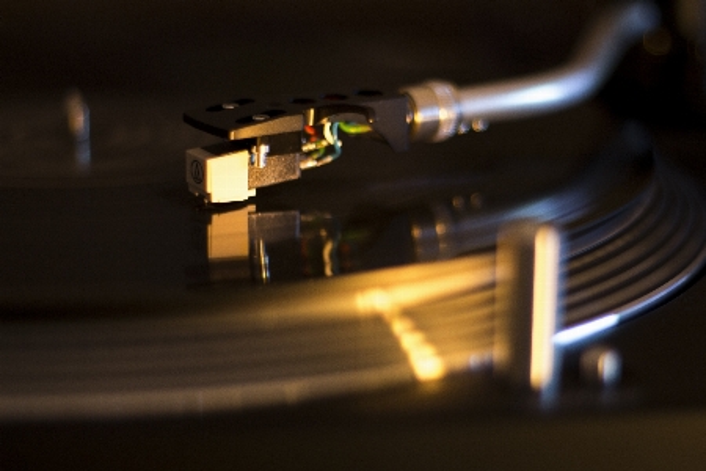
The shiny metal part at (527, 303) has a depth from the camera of 28.2 centimeters.
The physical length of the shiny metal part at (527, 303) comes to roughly 2.7 centimeters.
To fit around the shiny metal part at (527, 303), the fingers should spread 1.1 centimeters.
